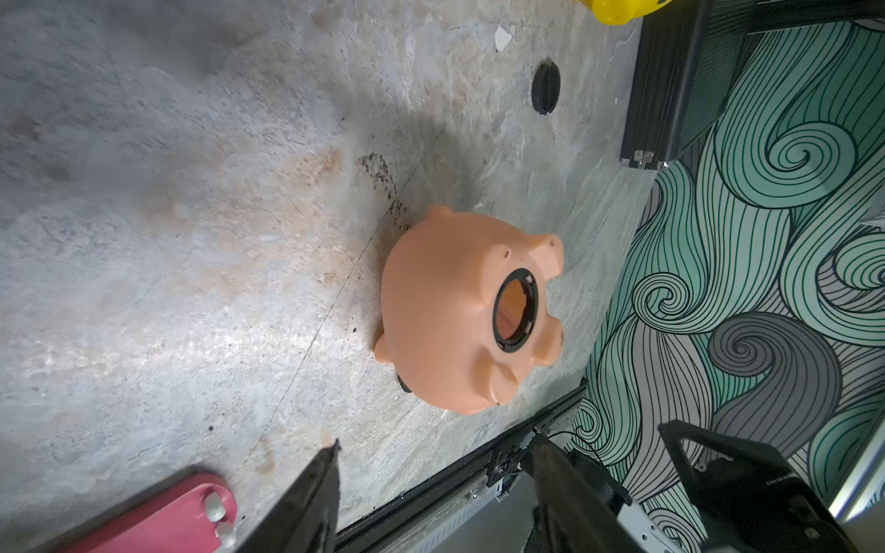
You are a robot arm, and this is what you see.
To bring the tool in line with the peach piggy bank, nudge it right.
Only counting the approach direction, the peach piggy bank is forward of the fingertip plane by 0.065 m.
